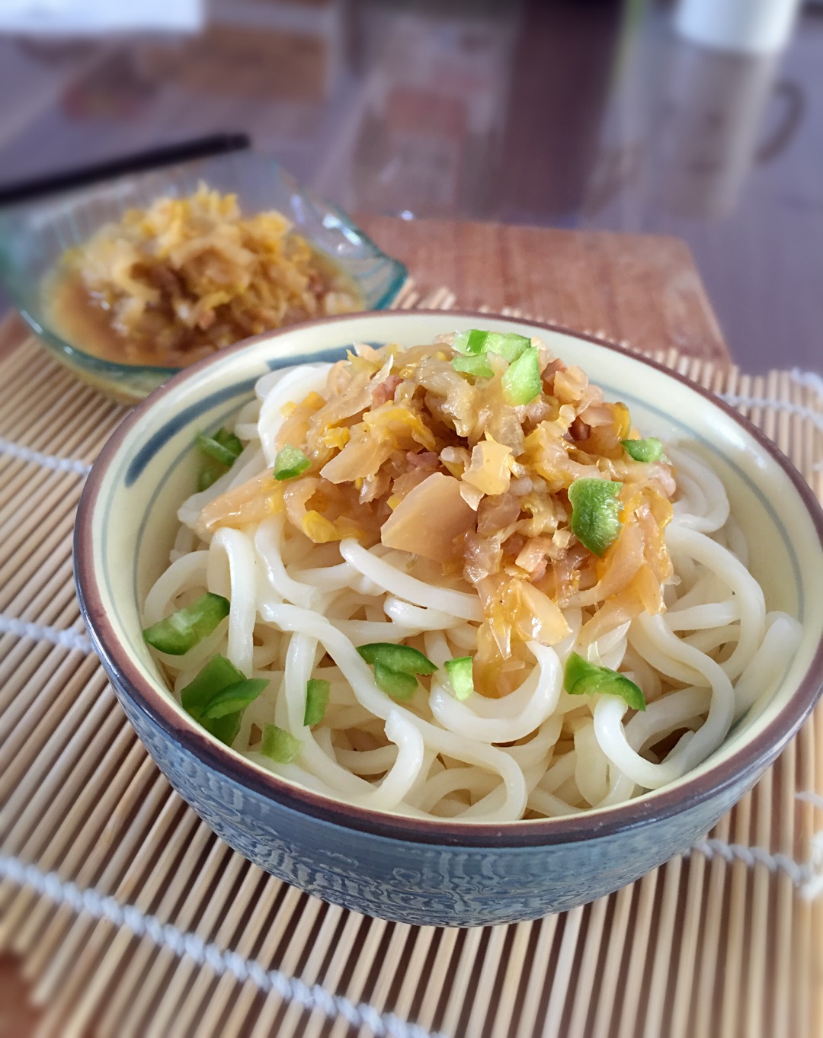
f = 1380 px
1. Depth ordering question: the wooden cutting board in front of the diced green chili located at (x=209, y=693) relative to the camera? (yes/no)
No
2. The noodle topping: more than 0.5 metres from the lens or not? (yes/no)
No
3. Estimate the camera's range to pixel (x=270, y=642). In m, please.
0.298
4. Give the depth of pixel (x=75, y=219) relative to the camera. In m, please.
0.459
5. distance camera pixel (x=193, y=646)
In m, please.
0.287
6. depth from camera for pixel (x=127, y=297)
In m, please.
0.421
